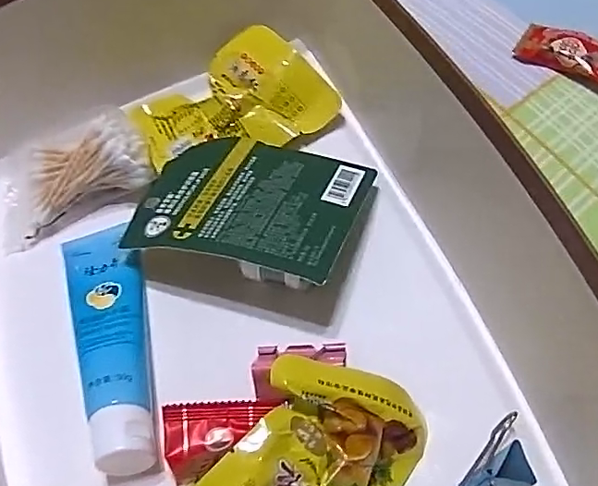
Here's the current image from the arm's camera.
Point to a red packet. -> [203, 430]
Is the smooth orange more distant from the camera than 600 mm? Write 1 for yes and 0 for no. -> Not in this picture
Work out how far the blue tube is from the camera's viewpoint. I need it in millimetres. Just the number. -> 308
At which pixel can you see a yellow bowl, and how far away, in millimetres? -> No yellow bowl in view
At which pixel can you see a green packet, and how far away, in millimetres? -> [254, 210], 331 mm
